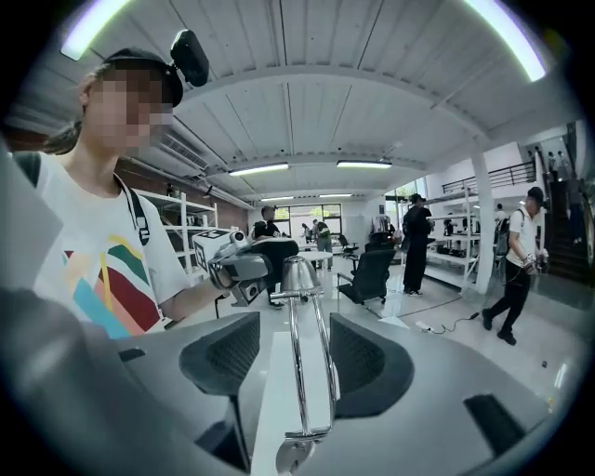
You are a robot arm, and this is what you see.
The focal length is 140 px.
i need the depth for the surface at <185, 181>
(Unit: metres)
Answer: Around 2.607 metres.
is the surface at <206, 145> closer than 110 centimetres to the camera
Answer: No
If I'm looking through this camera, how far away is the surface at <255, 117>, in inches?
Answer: I'd estimate 63.5 inches.
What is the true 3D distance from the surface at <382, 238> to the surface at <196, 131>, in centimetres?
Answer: 343.5 centimetres or so.
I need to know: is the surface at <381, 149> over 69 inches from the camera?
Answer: Yes
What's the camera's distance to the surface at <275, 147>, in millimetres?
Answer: Roughly 2469 millimetres from the viewpoint.
